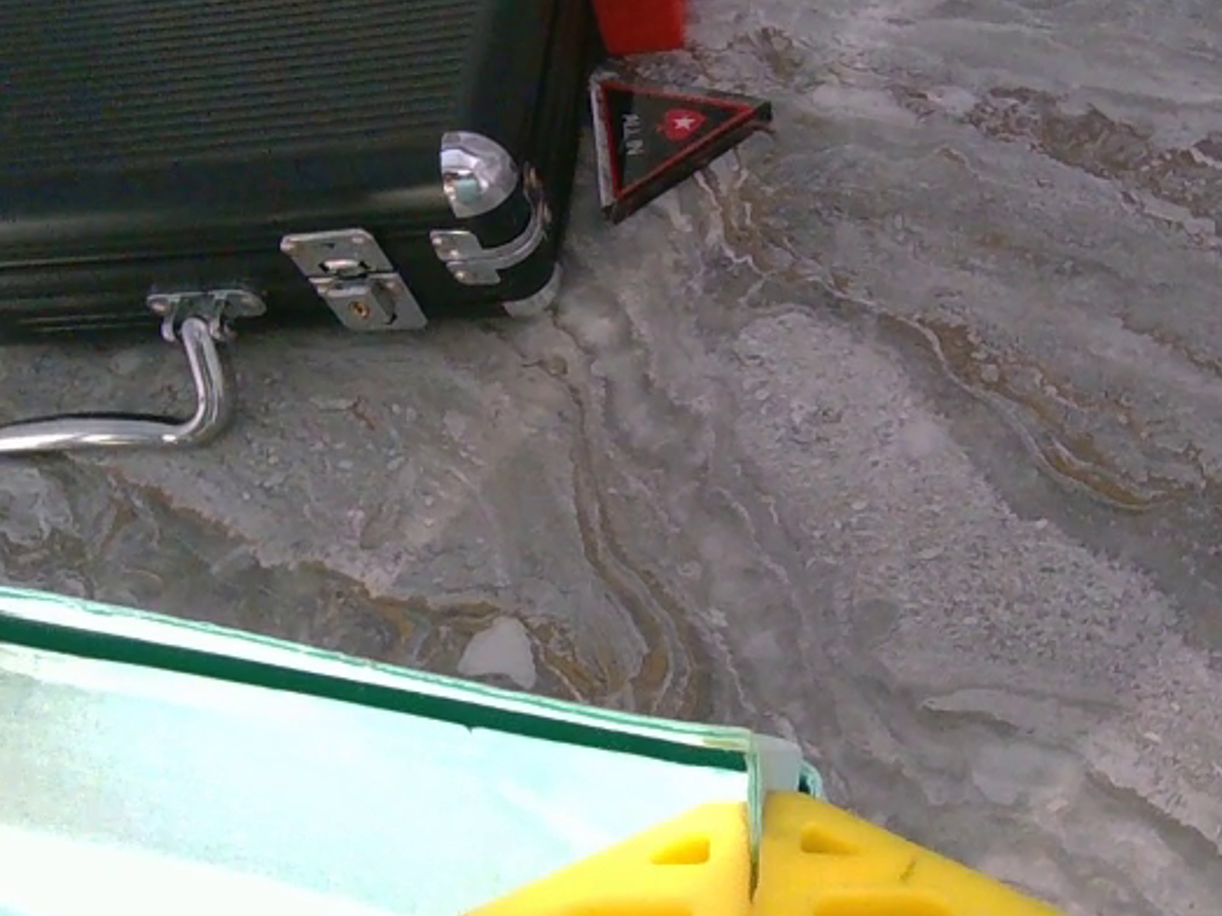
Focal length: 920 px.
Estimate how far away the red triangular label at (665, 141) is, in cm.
31.3
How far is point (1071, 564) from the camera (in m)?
0.231
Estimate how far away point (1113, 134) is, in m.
0.295
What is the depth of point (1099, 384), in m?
0.254
